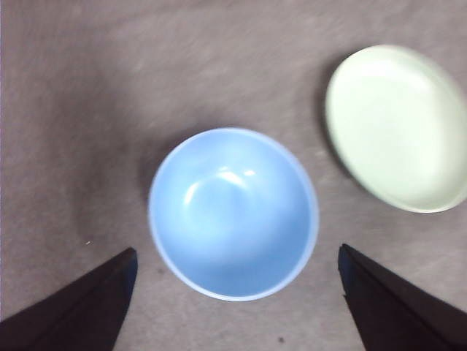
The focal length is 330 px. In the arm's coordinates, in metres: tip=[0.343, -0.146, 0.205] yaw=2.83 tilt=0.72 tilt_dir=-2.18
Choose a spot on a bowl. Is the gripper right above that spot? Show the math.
Bowl: pixel (233, 212)
Spot straight below the gripper: (195, 272)
Gap right in the picture ≈ 0.039 m
Gap up in the picture ≈ 0.056 m
Picture right, in the arm's axes = (cos(yaw), sin(yaw)) = (cos(2.83), sin(2.83)) = (-0.952, 0.307)
Picture up, in the arm's axes = (-sin(yaw), cos(yaw)) = (-0.307, -0.952)
Move = gap right × picture right + gap up × picture up = 0.039 × (-0.952, 0.307) + 0.056 × (-0.307, -0.952) = (-0.054, -0.041) m
Target = tip + move = (0.343, -0.146) + (-0.054, -0.041) = (0.289, -0.187) m
Distance to move = √((-0.054)² + (-0.041)²) = 0.068 m
Lined up (within 0.02 m)? 0.068 ≥ 0.02, so no
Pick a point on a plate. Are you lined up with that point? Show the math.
Plate: pixel (400, 126)
Spot straight below the gripper: (195, 272)
Gap right in the picture ≈ 0.246 m
Gap up in the picture ≈ 0.170 m
Picture right, in the arm's axes = (cos(yaw), sin(yaw)) = (cos(2.83), sin(2.83)) = (-0.952, 0.307)
Picture up, in the arm's axes = (-sin(yaw), cos(yaw)) = (-0.307, -0.952)
Move = gap right × picture right + gap up × picture up = 0.246 × (-0.952, 0.307) + 0.170 × (-0.307, -0.952) = (-0.286, -0.086) m
Target = tip + move = (0.343, -0.146) + (-0.286, -0.086) = (0.057, -0.232) m
Distance to move = √((-0.286)² + (-0.086)²) = 0.299 m
Lined up (within 0.02 m)? 0.299 ≥ 0.02, so no
